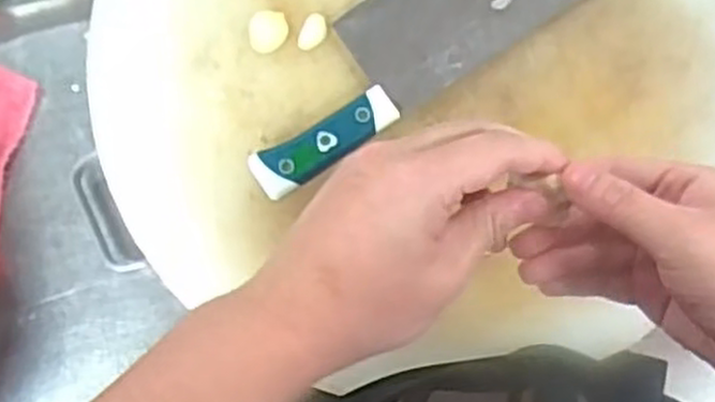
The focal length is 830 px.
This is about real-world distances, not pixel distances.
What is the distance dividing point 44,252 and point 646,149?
433 millimetres

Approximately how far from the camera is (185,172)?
1.882ft

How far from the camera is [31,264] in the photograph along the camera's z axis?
62.5 centimetres

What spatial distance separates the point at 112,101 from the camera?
0.59 m

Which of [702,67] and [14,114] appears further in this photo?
[14,114]

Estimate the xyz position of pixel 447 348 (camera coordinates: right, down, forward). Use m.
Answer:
(0.062, 0.100, 0.557)

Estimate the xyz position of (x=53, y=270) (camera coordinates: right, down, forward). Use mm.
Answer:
(-213, 50, 623)

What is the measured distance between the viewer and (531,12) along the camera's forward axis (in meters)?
0.57

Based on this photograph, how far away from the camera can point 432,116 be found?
558mm

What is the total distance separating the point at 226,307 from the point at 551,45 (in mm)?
326

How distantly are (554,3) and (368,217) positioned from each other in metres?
0.31

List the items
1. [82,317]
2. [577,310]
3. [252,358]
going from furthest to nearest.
[82,317] → [577,310] → [252,358]

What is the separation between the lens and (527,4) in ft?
1.85

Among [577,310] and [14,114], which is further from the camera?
[14,114]

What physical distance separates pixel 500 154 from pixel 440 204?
3.3 centimetres

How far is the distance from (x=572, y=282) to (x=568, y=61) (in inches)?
8.77

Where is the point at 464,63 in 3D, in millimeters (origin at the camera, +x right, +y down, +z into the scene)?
(74, -94, 564)

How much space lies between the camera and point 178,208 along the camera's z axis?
573 millimetres

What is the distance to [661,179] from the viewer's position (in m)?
0.37

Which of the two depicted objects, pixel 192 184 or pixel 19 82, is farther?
pixel 19 82

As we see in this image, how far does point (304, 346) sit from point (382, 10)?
0.31 m

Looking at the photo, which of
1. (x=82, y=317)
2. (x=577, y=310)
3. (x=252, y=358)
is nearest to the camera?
(x=252, y=358)

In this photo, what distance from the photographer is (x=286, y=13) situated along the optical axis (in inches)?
22.97
